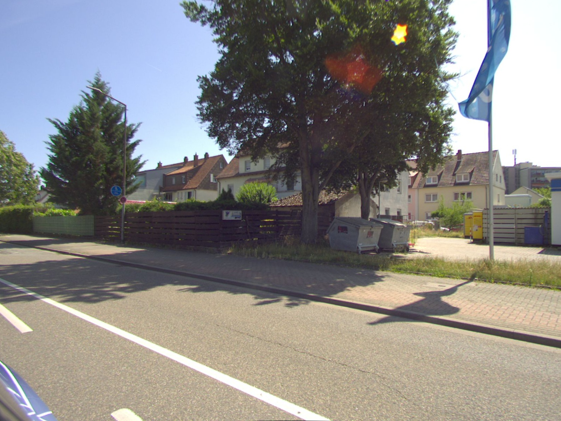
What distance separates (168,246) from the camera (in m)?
18.0

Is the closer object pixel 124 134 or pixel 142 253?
pixel 142 253

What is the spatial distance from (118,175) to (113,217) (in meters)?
3.26

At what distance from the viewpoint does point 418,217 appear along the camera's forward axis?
5330 centimetres

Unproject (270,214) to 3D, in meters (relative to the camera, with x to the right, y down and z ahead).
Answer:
(-0.47, 0.22, 17.71)

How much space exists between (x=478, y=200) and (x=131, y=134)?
146 feet

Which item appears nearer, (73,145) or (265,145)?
(265,145)

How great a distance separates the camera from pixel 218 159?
181ft

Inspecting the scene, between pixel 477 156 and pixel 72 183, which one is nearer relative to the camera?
pixel 72 183

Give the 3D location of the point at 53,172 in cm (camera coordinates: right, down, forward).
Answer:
(-1419, -229, 2243)

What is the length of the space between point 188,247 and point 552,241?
21.5 m

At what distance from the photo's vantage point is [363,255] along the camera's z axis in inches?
504

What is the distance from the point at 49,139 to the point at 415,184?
4733 centimetres

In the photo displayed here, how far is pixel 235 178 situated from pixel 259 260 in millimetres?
31398

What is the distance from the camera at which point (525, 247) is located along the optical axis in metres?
21.0

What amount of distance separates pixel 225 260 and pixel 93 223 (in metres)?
16.3

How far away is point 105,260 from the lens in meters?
13.5

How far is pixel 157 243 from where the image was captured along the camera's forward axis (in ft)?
61.6

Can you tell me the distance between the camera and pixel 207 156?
5712 cm

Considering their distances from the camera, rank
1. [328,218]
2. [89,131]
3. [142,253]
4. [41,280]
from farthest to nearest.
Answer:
[89,131] → [328,218] → [142,253] → [41,280]

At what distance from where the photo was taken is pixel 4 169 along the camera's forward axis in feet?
98.5

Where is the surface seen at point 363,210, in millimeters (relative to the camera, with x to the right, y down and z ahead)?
(5866, -15, 24329)

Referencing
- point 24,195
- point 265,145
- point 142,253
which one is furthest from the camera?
point 24,195
